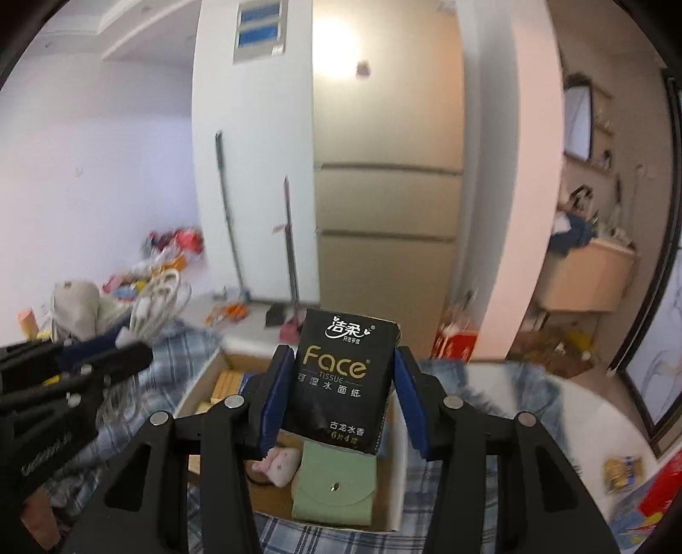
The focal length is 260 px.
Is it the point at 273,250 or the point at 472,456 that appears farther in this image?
the point at 273,250

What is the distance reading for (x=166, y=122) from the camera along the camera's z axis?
81.81 inches

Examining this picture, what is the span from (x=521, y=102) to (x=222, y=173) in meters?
1.577

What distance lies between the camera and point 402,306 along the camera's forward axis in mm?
1040

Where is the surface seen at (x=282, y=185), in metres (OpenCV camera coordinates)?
(-0.318, -0.555, 1.373)

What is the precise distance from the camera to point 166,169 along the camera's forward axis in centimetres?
232.1

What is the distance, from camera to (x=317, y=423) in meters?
0.099

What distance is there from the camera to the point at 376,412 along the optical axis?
0.329 feet

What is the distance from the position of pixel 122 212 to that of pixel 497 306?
3.151m

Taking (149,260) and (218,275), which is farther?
(149,260)

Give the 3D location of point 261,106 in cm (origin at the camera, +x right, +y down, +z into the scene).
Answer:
(-43.0, -98.3, 115.5)

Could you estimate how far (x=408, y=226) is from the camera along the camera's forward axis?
0.884 m

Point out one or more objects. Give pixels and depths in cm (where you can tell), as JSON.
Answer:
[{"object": "black tissue pack", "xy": [341, 383], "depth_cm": 10.7}, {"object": "green snap pouch", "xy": [335, 489], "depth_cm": 17.8}, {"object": "snack packet", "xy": [620, 473]}, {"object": "cable", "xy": [157, 307]}]

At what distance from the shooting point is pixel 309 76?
105.0 cm

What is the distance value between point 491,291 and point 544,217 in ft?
1.373

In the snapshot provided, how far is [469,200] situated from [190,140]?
10.287ft

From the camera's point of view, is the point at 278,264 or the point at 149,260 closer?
the point at 278,264

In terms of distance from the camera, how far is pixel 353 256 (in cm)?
96.7
